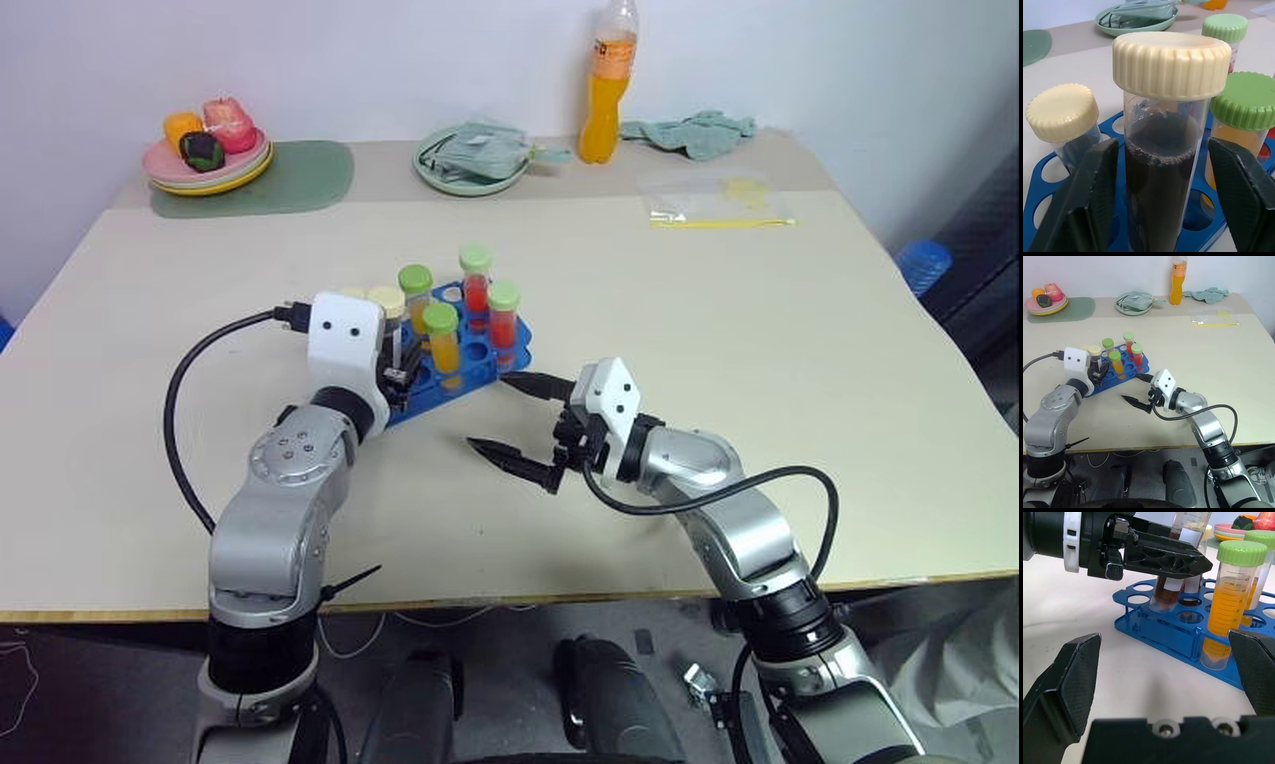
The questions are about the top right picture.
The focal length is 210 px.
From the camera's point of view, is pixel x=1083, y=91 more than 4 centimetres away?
Yep.
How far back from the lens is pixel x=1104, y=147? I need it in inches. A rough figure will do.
It's roughly 4 inches from the lens.
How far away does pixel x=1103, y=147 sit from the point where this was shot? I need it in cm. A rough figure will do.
Estimated at 9 centimetres.
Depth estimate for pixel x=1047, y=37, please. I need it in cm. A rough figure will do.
About 48 centimetres from the camera.
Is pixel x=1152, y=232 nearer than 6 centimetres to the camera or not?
Nope.
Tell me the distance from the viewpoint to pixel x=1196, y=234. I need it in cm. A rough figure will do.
12 centimetres or so.
